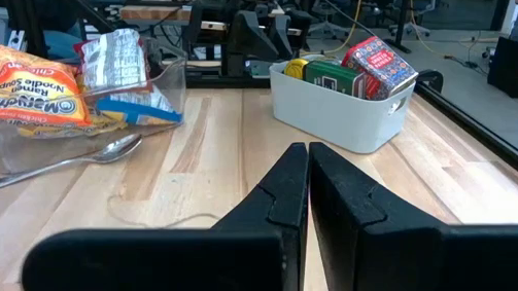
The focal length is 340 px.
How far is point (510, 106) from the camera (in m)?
2.878
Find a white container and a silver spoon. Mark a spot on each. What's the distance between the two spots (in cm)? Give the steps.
White container: pixel (356, 122), depth: about 43.8 cm
Silver spoon: pixel (104, 156), depth: about 41.7 cm
Offset in the image plane: about 32.2 cm
Depth offset = 43.8 - 41.7 = 2.1 cm
Distance = sqrt(offset in the image plane^2 + depth offset^2) = sqrt(32.2^2 + 2.1^2) = 32.3 cm
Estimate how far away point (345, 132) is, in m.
0.455
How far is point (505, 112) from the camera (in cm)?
275.9
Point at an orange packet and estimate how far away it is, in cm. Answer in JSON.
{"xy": [18, 86], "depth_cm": 37.9}
